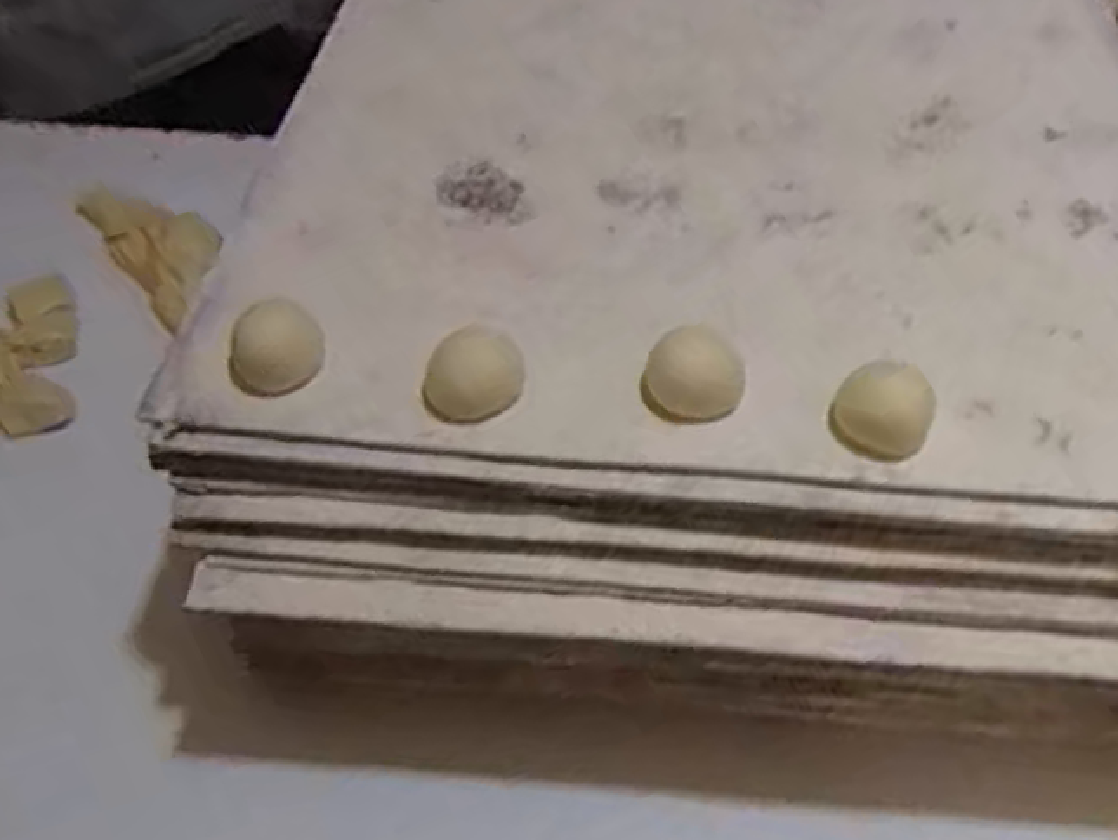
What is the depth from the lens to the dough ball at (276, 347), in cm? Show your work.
Edge pixels: (277, 297), (276, 396)
True span across the view ≈ 5.2 cm
Apparent span = √((277 − 276)² + (396 − 297)²) = 99 px
Focal length ≈ 1070 px
Distance from the camera = focal length × true span / apparent span = 1070 × 5.2 / 99 = 56.2 cm
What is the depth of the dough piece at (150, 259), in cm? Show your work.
Edge pixels: (80, 195), (179, 325)
True span across the view ≈ 14.8 cm
Apparent span = √((179 − 80)² + (325 − 195)²) = 163 px
Distance from the camera = focal length × true span / apparent span = 1070 × 14.8 / 163 = 97.2 cm
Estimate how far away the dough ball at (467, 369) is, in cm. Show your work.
Edge pixels: (424, 375), (525, 374)
True span across the view ≈ 5.1 cm
Apparent span = √((525 − 424)² + (375 − 374)²) = 101 px
Distance from the camera = focal length × true span / apparent span = 1070 × 5.1 / 101 = 54.0 cm
